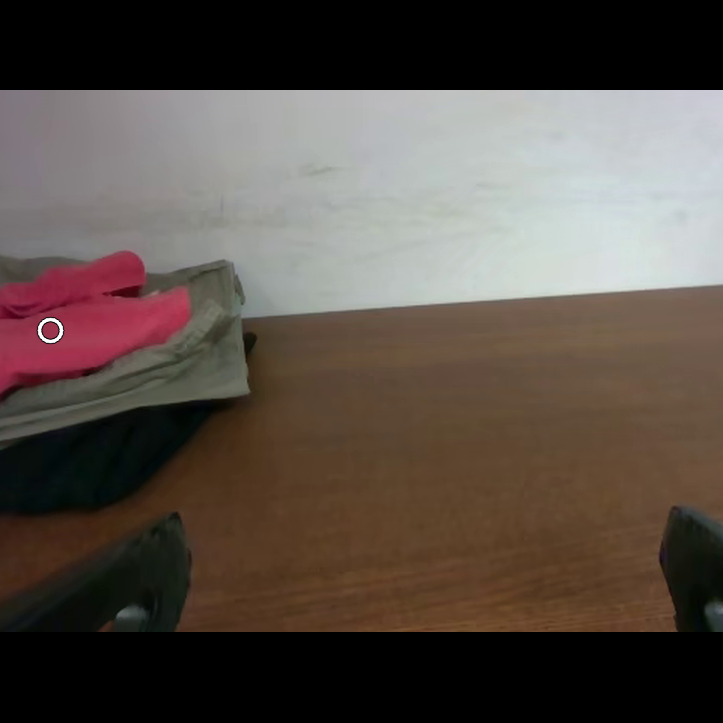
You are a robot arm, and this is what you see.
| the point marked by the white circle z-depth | 38.8 centimetres |
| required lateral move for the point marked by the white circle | left |
